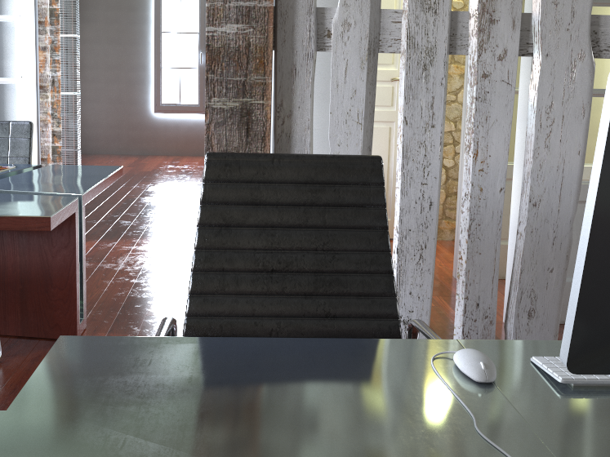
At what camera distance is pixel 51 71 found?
4917mm

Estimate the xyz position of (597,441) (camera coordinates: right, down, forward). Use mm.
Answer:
(379, 275, 980)

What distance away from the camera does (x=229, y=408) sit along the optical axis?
1.02 m

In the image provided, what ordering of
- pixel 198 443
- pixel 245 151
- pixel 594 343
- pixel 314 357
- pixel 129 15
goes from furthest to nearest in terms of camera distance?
1. pixel 129 15
2. pixel 245 151
3. pixel 314 357
4. pixel 594 343
5. pixel 198 443

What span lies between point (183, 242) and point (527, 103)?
280 centimetres

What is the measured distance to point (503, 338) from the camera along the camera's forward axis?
3.57 metres

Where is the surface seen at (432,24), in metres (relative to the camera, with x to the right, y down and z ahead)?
(0.35, -0.56, 1.96)

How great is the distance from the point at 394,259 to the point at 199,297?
0.68 m

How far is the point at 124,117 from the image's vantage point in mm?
11400

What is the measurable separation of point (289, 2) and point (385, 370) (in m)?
1.12

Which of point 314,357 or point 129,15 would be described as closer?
point 314,357

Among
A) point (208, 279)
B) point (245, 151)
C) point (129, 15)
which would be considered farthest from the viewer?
point (129, 15)

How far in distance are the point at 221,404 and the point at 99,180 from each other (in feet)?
9.58

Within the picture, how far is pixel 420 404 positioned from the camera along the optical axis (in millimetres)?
1065

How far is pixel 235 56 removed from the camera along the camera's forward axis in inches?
74.5

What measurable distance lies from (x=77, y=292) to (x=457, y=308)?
1.84 m

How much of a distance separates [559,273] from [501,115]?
0.49 metres

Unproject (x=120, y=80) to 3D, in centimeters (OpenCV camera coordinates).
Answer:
(-294, -236, 1128)

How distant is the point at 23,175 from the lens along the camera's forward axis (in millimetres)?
3878

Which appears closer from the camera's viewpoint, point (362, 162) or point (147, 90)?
point (362, 162)

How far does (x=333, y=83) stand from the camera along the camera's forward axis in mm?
1973

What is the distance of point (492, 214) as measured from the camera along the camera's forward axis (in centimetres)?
208

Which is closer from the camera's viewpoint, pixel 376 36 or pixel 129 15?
pixel 376 36
